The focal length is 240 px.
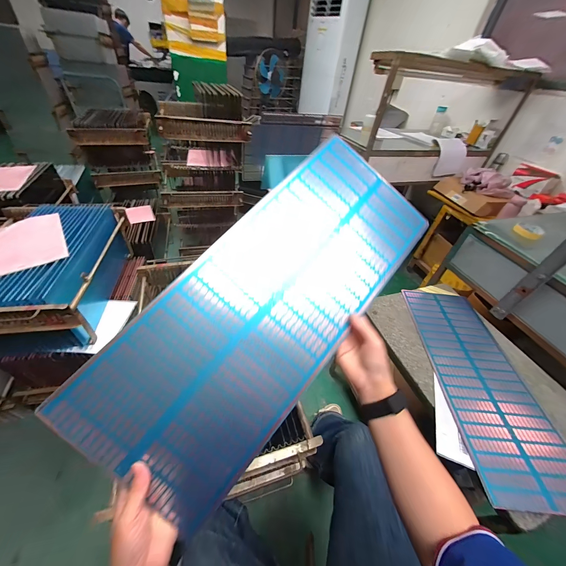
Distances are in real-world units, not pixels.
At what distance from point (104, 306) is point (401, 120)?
2.671 m

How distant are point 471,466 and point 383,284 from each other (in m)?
0.474

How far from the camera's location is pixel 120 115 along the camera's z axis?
5.210ft

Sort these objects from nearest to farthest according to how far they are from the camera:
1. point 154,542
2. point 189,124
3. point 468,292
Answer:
point 154,542, point 189,124, point 468,292

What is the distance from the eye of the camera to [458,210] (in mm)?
1432

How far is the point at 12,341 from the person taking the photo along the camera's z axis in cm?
69.6

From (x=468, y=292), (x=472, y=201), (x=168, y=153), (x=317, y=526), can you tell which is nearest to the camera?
(x=317, y=526)

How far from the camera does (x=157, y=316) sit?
0.335m

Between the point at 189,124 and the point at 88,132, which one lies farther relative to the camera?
the point at 88,132

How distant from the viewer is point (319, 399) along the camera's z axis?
3.661 ft

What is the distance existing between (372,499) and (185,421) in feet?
1.484

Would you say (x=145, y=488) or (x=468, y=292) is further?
(x=468, y=292)

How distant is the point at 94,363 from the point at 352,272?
40.0cm

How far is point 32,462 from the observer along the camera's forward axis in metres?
0.822

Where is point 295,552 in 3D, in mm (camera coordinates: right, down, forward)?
(37, 835, 748)

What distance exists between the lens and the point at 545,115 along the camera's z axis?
1282 mm

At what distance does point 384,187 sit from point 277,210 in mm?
219

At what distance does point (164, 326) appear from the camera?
1.099ft

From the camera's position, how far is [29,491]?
789 millimetres

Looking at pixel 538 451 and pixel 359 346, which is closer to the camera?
pixel 359 346

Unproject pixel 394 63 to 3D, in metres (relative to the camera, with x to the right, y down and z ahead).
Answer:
(0.487, -0.959, 1.055)

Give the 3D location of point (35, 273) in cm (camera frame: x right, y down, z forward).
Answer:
(-67.9, -2.7, 66.2)

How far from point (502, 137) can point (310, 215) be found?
72.14 inches
